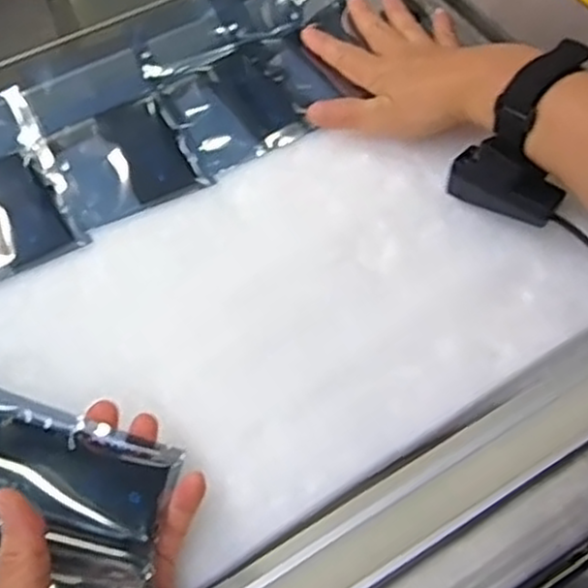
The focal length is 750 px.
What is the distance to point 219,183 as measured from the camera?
523 millimetres

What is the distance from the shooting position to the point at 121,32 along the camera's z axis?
22.56 inches

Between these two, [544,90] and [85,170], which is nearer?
[544,90]

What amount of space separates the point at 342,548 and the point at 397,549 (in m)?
0.031

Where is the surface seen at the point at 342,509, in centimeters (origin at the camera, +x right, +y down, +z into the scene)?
(2.7, 11.8, 41.2)

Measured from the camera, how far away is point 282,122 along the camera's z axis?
55.3 centimetres

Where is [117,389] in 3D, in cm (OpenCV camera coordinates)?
(-10.2, 5.5, 43.3)

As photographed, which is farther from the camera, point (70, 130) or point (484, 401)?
point (70, 130)

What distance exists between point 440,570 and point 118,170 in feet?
1.087

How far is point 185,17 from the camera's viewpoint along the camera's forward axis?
57.9cm

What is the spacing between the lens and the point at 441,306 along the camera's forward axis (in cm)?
46.9

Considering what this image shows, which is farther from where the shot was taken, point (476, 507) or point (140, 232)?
point (140, 232)

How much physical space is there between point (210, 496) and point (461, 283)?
20.4cm

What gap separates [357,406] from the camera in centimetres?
43.4

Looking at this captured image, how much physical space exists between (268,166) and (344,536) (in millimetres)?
258

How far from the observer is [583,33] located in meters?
0.486

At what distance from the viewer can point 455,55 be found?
1.587 feet

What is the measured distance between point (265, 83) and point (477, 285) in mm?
222

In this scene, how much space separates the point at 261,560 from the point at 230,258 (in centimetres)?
18.9

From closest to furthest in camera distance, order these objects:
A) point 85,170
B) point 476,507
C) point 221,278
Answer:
point 476,507 < point 221,278 < point 85,170

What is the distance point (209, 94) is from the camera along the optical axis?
22.00 inches

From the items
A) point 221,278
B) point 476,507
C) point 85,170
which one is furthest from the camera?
point 85,170

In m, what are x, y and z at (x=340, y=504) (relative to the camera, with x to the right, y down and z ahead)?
(0.026, 0.116, 0.414)
